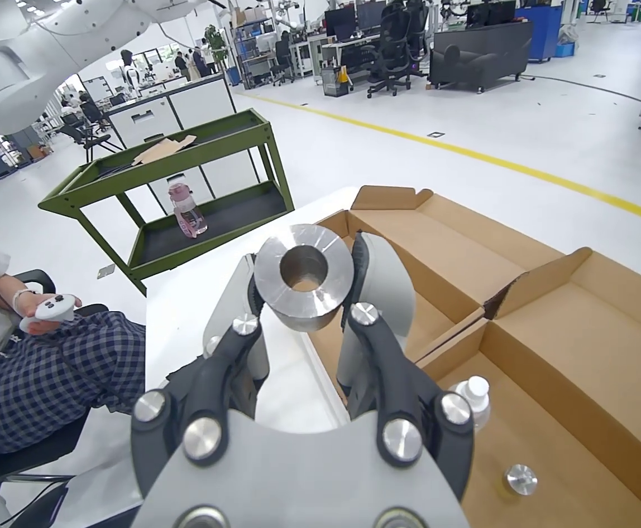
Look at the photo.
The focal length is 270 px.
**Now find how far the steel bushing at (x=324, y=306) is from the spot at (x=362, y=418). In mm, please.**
43 millimeters

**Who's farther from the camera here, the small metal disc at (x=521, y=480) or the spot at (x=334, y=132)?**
the spot at (x=334, y=132)

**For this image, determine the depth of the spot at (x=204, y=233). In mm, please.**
1105 millimeters

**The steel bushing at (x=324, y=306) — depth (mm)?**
101 millimeters

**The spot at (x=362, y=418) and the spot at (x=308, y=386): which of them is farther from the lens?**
the spot at (x=308, y=386)

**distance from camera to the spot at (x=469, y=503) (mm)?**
260 millimeters

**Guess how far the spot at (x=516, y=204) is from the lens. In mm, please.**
1486 millimeters

